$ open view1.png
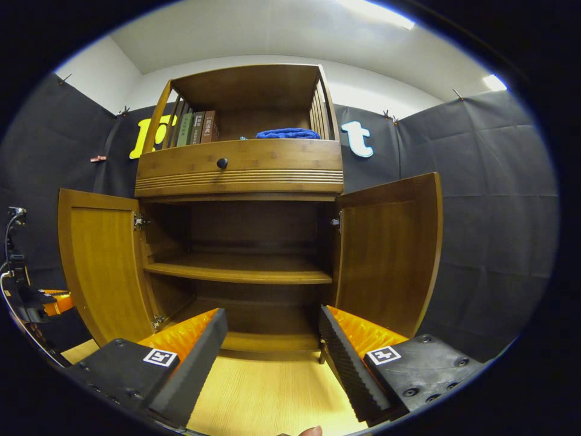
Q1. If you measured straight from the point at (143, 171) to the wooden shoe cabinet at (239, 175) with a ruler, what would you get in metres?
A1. 0.162 meters

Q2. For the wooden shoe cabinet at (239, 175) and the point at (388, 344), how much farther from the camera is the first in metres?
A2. 0.177 meters

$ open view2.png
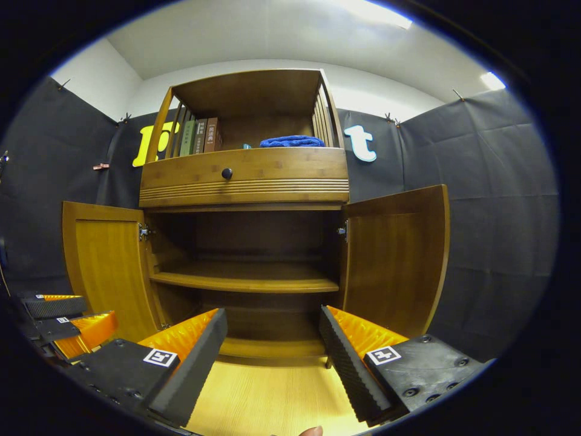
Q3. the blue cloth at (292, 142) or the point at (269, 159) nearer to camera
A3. The point at (269, 159)

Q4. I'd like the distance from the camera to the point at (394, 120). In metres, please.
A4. 0.652 meters

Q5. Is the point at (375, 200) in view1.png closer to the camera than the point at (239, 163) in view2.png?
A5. Yep

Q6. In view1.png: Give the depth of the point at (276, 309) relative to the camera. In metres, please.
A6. 0.480 meters

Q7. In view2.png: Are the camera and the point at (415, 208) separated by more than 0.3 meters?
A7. Nope

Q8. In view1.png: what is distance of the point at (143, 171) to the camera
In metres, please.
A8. 0.230 meters

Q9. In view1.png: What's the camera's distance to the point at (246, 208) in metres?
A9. 0.485 meters

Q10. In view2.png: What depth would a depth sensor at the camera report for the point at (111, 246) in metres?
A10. 0.168 meters

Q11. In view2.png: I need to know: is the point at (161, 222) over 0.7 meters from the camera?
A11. Nope

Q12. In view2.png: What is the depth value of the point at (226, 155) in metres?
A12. 0.248 meters

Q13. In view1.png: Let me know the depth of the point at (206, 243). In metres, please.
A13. 0.470 meters

